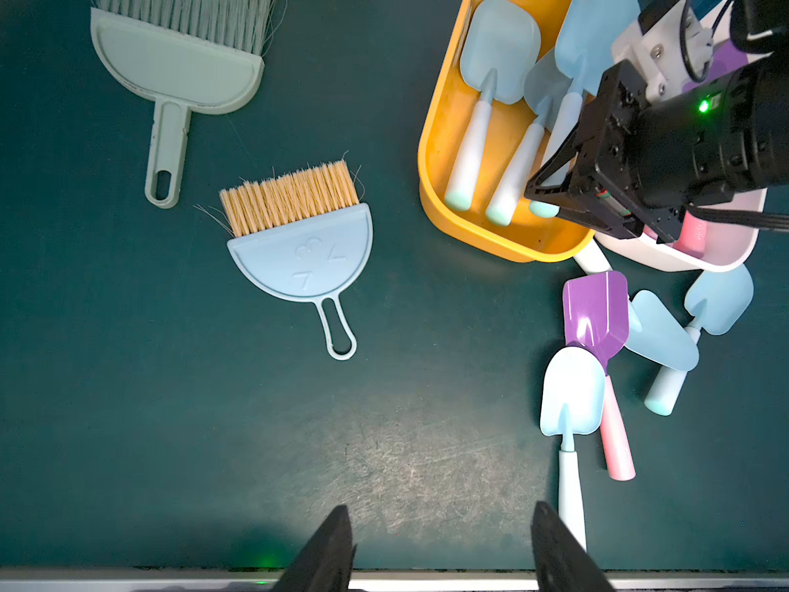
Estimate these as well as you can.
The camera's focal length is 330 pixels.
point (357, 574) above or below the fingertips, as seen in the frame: Below.
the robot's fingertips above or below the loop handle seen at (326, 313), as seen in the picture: Below.
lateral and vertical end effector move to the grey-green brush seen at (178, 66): 8 inches to the left, 5 inches up.
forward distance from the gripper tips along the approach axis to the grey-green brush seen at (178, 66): 10 inches.
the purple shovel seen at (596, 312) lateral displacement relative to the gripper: 6 inches to the right.
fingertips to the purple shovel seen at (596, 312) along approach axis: 9 inches.
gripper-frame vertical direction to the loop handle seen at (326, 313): Down.
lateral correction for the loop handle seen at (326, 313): Left.
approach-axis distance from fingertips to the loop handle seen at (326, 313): 8 inches.
